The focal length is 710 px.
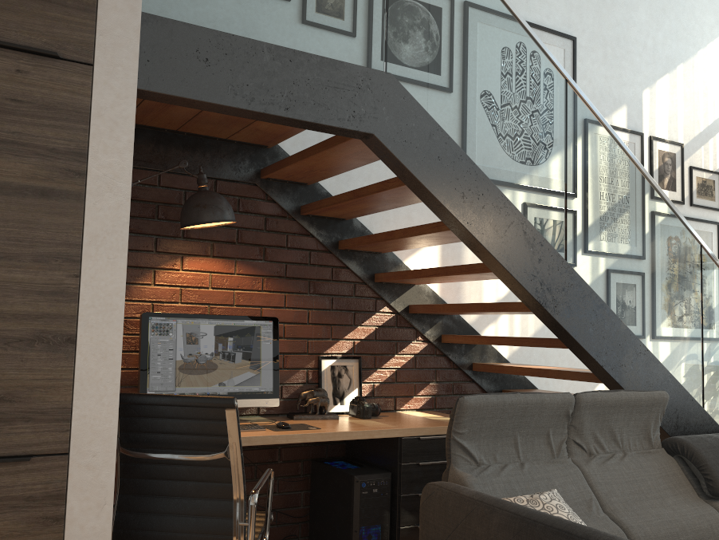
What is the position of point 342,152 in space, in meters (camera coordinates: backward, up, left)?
(-3.25, 0.54, 0.08)

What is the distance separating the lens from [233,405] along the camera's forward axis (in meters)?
2.34

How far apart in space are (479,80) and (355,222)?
1.25 meters

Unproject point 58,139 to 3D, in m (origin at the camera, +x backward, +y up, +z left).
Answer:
(-2.05, 0.38, 0.88)

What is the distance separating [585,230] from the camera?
3.48m

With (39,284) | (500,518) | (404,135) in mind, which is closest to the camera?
(39,284)

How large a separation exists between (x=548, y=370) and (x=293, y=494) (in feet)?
5.15

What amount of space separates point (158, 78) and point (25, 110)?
0.50 meters

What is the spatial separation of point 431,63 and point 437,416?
6.59 ft

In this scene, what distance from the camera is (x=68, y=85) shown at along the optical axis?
2070mm

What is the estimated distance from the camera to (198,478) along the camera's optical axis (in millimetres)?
2454

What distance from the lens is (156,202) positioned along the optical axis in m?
3.57

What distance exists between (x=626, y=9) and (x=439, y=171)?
3515 millimetres

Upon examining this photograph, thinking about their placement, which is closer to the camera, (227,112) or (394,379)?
(227,112)

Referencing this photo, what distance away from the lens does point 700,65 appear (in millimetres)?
6010

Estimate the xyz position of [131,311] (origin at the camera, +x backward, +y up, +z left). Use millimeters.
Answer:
(-3457, -204, 1125)

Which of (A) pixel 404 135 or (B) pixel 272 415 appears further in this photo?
(B) pixel 272 415

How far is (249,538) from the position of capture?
240 centimetres

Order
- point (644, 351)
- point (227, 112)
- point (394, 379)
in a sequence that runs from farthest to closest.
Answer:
1. point (394, 379)
2. point (644, 351)
3. point (227, 112)

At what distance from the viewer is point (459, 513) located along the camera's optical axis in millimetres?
2550

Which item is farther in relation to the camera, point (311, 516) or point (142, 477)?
point (311, 516)

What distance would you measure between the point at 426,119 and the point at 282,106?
2.16ft

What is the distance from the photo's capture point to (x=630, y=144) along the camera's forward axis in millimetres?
5457
